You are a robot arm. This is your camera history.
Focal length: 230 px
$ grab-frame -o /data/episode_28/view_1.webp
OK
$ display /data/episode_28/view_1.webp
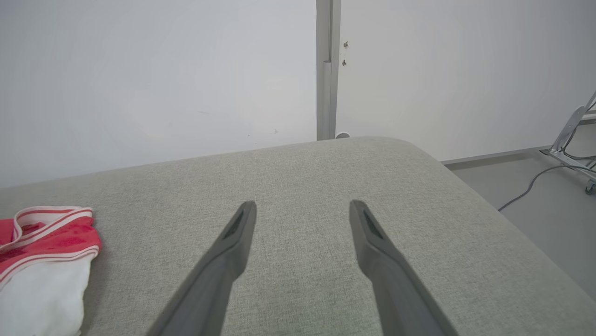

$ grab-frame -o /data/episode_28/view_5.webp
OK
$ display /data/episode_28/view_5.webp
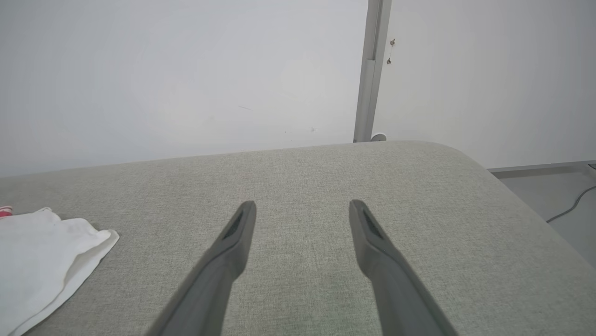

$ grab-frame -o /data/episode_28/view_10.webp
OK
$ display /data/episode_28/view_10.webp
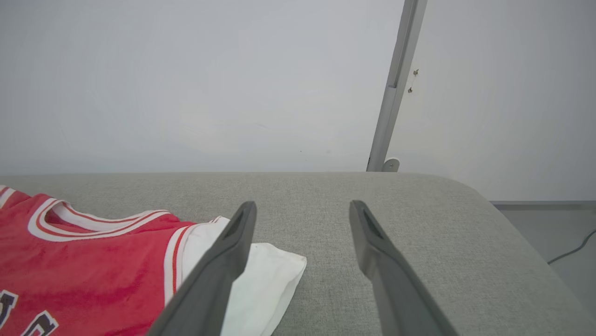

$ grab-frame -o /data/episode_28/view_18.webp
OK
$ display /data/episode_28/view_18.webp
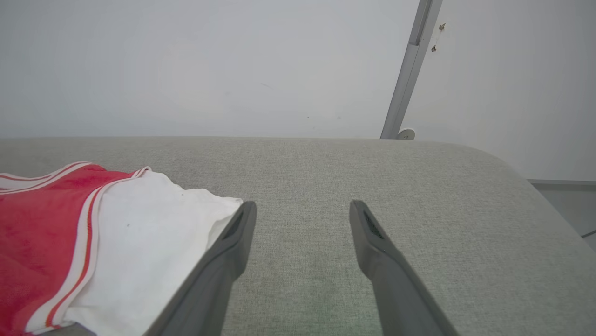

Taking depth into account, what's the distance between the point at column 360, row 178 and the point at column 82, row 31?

48.8 centimeters

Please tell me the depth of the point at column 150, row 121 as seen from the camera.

45.7 centimeters

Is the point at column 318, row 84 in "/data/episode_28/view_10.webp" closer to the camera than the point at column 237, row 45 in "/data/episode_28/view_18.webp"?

no

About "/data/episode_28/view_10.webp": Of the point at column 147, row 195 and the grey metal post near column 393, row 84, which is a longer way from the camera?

the grey metal post near column 393, row 84

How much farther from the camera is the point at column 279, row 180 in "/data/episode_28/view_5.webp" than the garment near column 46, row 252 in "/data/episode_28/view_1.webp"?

11.1 centimeters

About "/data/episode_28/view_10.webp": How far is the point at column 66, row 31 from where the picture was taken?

36.2 centimeters

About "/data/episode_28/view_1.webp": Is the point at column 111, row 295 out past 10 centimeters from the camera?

yes

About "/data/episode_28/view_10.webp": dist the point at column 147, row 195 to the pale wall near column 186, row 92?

21.3 centimeters

